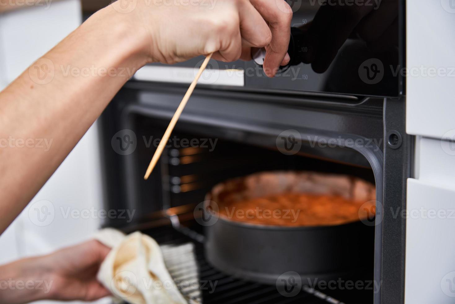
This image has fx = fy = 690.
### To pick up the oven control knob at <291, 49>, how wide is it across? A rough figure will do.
41 millimetres

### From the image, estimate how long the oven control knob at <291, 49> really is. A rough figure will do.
59 millimetres

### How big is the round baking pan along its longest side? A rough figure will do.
230 millimetres

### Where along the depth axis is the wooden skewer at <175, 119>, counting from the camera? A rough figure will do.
691 millimetres

